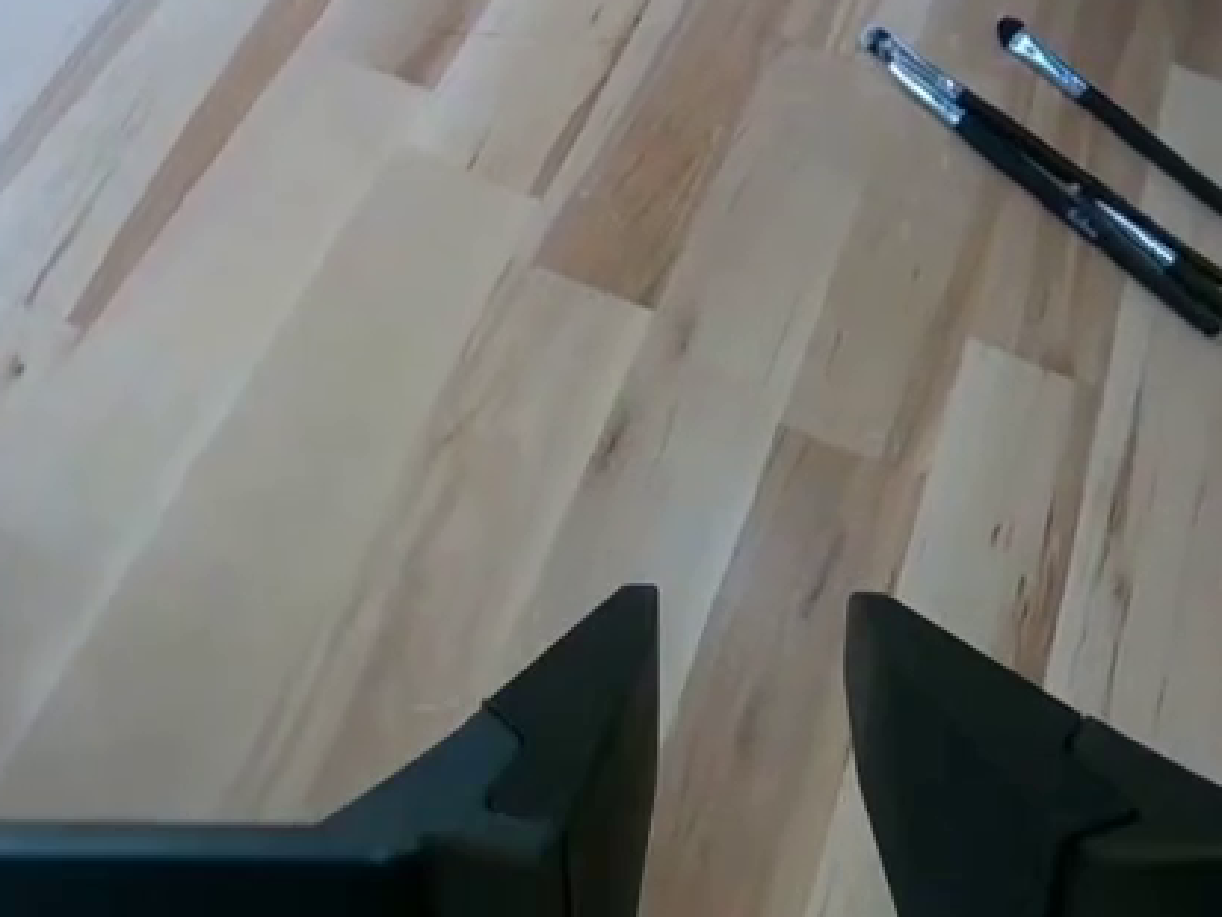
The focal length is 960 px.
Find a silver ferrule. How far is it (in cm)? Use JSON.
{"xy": [918, 75], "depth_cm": 32.0}
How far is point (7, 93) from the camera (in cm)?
27.1
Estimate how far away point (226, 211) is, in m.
0.266
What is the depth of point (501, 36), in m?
0.303
